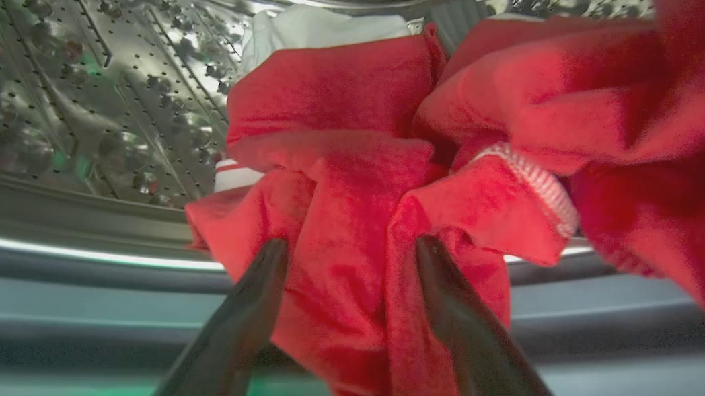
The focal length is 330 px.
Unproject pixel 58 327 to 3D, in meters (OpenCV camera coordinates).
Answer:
(-0.099, 0.044, 0.107)

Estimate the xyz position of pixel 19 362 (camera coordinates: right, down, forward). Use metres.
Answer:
(-0.104, 0.052, 0.097)

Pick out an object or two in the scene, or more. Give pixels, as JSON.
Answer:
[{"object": "red clothes", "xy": [338, 105]}]

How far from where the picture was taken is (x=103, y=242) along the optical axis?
5.01 inches

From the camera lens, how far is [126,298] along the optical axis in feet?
0.401

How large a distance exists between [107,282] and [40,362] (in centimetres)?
3.1

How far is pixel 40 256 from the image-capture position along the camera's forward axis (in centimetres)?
11.2

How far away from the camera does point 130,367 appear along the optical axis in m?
0.113

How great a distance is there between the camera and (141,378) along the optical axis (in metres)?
0.113

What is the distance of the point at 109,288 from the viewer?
0.121m

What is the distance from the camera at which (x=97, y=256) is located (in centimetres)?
12.3

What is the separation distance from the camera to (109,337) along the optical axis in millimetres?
114
